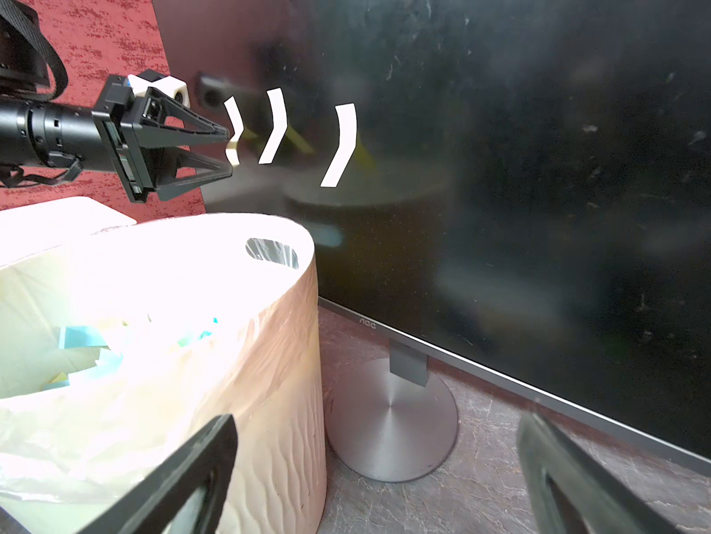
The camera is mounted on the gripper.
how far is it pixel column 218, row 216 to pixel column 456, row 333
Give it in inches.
11.7 inches
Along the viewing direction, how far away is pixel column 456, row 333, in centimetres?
29.5 centimetres
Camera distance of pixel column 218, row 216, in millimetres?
365 millimetres
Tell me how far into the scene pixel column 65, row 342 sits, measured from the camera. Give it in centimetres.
30.5 centimetres
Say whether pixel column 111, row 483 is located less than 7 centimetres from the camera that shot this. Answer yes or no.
no
